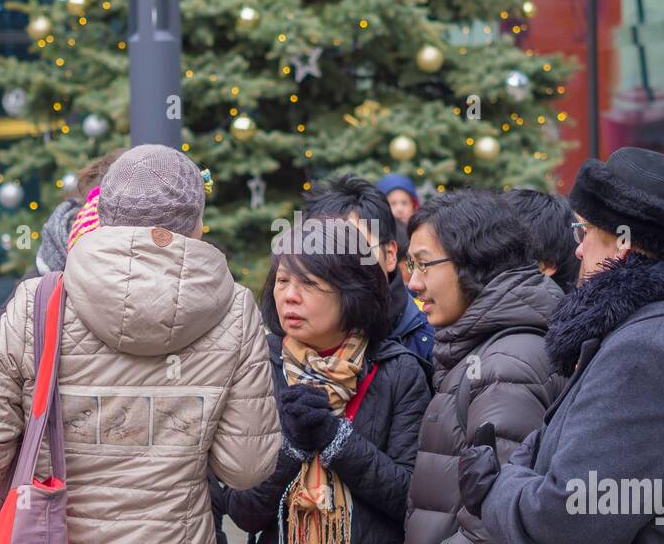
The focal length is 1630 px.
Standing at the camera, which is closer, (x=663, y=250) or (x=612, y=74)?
(x=663, y=250)

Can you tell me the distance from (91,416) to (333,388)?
2.75 feet

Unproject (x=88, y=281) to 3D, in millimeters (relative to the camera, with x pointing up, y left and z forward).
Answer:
(-19, 494, 3308)

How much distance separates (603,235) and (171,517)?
107 cm

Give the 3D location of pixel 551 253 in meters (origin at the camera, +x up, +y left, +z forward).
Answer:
(0.05, -0.60, 4.43)

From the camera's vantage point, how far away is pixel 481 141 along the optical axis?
9808mm

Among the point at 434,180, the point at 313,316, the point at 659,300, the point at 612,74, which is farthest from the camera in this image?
the point at 612,74

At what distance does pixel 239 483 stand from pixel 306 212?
119cm

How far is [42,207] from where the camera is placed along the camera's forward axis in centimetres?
1073

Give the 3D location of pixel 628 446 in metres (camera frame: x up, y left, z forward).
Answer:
(-0.33, -0.55, 3.04)

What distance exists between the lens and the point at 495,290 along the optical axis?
13.0ft

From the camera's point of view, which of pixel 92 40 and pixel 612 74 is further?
pixel 612 74

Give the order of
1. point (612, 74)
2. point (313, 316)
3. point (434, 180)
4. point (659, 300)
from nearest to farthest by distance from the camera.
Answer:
point (659, 300) → point (313, 316) → point (434, 180) → point (612, 74)

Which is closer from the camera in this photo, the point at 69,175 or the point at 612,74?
the point at 69,175

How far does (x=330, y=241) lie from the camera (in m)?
4.04

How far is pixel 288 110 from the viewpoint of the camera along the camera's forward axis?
10140mm

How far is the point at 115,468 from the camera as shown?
3387 mm

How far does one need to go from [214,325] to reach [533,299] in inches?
34.8

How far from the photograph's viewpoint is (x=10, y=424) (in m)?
3.38

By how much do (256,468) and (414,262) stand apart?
2.95 feet

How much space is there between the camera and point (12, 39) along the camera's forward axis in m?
15.0

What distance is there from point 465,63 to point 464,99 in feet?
0.87

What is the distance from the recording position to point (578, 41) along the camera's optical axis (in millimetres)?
14856
